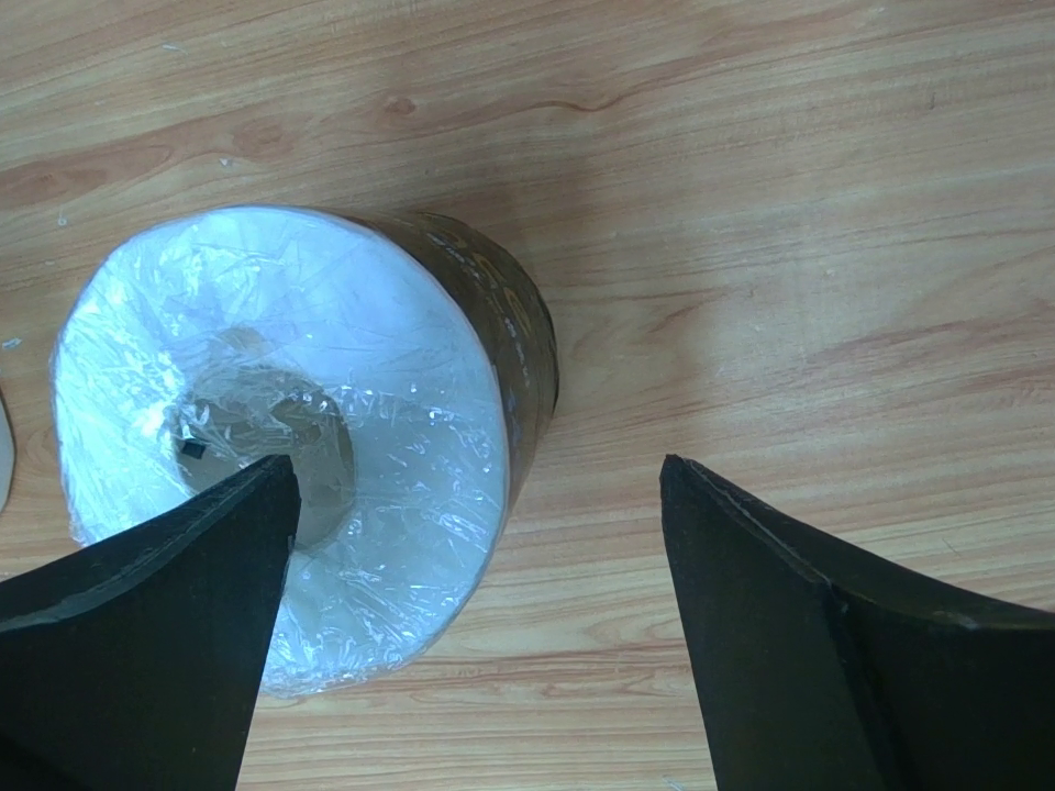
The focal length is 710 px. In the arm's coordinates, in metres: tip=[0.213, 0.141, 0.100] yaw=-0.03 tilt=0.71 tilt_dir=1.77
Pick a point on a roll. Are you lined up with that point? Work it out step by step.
Roll: pixel (298, 412)
Spot straight below the gripper: (475, 474)
Error right in the image ≈ -0.030 m
Error up in the image ≈ 0.016 m
Image right, in the arm's axes = (cos(yaw), sin(yaw)) = (cos(-0.03), sin(-0.03)) = (1.000, -0.030)
Image up, in the arm's axes = (-sin(yaw), cos(yaw)) = (0.030, 1.000)
Move = error right × image right + error up × image up = -0.030 × (1.000, -0.030) + 0.016 × (0.030, 1.000) = (-0.030, 0.017) m
New position = tip + move = (0.213, 0.141) + (-0.030, 0.017) = (0.183, 0.158) m
Distance to move = √((-0.030)² + 0.017²) = 0.034 m
Lined up (within 0.02 m)? 0.034 ≥ 0.02, so no
